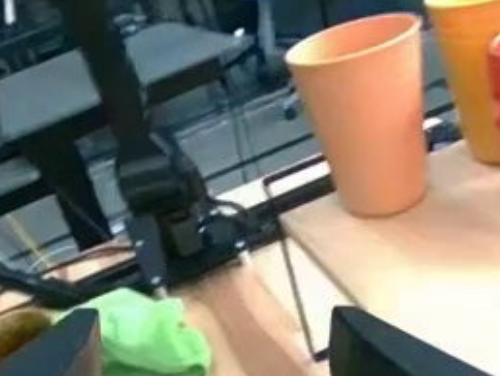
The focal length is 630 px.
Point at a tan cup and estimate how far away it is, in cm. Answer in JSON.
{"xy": [355, 66], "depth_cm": 39.2}
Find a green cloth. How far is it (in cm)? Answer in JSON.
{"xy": [154, 349], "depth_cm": 61.7}
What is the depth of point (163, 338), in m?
0.627
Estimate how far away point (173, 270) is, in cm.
76.5
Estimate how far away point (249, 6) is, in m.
3.755
